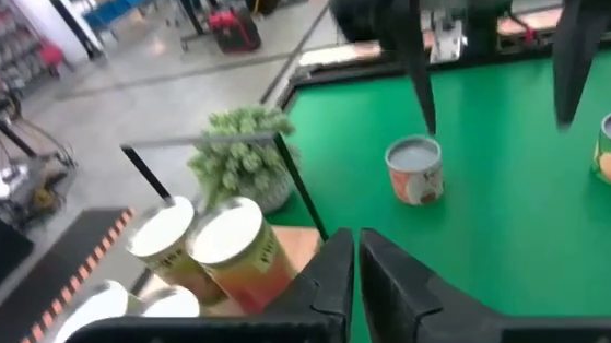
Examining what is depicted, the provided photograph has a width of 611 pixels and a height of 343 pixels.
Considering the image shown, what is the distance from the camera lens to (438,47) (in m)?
0.659

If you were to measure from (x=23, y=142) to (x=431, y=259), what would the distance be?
364.0cm

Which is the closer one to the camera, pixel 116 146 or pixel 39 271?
pixel 39 271

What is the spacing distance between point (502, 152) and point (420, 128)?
0.127 metres

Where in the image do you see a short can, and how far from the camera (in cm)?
(414, 169), 39.7 cm

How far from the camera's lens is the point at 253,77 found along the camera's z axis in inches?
127.13

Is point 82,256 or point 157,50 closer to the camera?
point 82,256

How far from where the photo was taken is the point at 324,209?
473 mm

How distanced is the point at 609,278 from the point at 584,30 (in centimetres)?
23.2

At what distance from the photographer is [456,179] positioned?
1.422ft

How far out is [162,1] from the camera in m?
5.999

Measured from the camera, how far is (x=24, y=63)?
5125 millimetres

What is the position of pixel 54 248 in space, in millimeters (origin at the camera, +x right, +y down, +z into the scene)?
(-1501, 462, 2163)

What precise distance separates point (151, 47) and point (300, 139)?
5.310m

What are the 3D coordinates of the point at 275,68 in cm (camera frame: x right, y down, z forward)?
(-25.9, -92.2, 320.9)

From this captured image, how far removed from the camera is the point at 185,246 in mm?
313

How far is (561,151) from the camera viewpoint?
1.342ft

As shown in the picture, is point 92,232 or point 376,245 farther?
point 92,232
